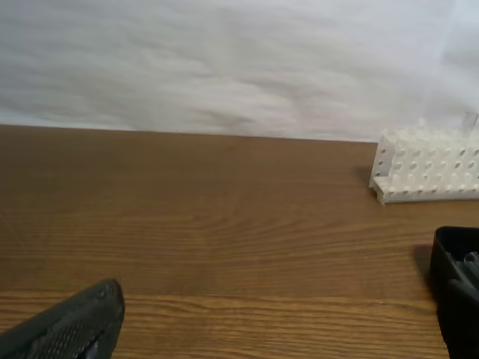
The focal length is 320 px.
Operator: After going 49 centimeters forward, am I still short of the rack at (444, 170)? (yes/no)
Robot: No.
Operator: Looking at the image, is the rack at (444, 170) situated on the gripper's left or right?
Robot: Right.
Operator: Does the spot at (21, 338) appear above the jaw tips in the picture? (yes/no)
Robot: No.
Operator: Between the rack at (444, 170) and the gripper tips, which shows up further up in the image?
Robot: The rack at (444, 170).
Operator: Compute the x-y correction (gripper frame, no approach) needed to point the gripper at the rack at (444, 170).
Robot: Right: 21.9 centimeters, down: 10.9 centimeters.
